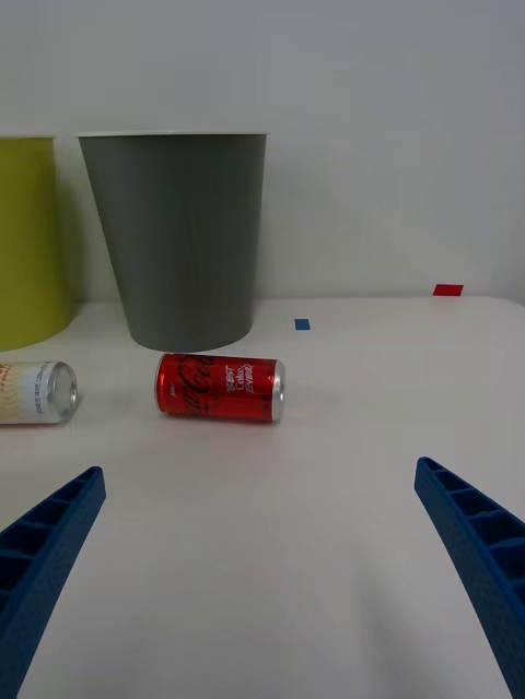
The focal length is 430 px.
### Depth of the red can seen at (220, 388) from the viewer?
Its depth is about 35.1 cm.

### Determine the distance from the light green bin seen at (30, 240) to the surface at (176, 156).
Roughly 20.8 cm.

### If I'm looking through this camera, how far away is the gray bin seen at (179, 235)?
That's 43.2 cm.

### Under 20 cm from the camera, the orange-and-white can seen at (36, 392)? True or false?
False

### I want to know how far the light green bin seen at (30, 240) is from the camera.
That's 47.7 cm.

